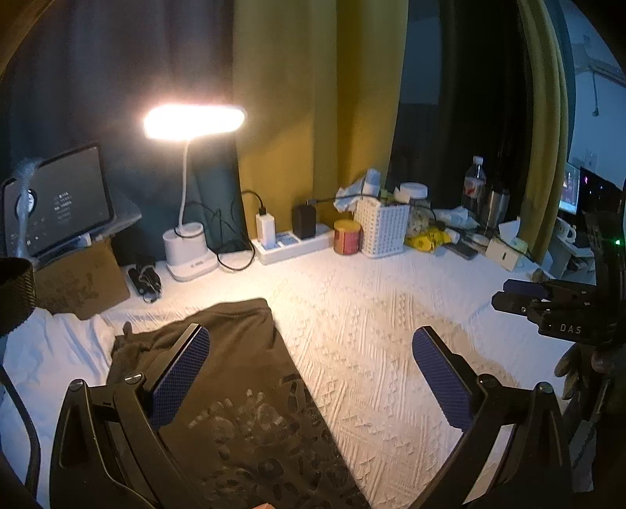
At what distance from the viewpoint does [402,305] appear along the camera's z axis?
1.206 feet

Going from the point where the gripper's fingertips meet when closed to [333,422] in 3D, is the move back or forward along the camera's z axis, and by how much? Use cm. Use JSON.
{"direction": "forward", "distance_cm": 7.8}

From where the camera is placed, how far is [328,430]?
7.56 inches

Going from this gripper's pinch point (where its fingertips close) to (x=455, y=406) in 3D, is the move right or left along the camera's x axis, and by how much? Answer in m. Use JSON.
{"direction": "right", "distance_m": 0.052}

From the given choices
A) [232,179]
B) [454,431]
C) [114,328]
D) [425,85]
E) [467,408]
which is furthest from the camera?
[425,85]

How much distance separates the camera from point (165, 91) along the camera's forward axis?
25.7 cm

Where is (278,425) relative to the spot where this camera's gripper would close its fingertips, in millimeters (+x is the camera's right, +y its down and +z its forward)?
(-32, 127, 60)

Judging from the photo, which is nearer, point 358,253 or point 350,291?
point 350,291

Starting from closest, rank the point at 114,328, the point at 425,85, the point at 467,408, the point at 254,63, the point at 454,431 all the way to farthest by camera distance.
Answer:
the point at 467,408
the point at 454,431
the point at 114,328
the point at 254,63
the point at 425,85

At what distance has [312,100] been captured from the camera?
1.166 ft

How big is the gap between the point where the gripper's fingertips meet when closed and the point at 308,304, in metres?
0.24

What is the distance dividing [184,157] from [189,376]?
0.34 meters

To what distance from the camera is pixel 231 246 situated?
500mm

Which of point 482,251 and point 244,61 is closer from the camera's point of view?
point 244,61

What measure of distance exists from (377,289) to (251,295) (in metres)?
0.21

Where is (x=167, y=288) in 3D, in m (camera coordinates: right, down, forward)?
(-0.260, 0.054, 0.373)

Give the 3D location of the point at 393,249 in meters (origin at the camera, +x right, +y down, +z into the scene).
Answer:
(0.176, -0.021, 0.497)

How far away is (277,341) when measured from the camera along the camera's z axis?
0.931ft

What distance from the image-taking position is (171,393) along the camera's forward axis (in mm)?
68

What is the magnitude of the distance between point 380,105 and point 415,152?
19.50 inches

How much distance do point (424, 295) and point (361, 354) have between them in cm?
17.7

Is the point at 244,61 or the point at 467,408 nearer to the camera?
the point at 467,408

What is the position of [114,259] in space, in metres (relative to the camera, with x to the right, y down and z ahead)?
(-0.322, 0.001, 0.292)

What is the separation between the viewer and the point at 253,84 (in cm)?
32.1

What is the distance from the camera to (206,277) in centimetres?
41.5

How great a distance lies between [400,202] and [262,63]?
14.69 inches

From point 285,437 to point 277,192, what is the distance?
417mm
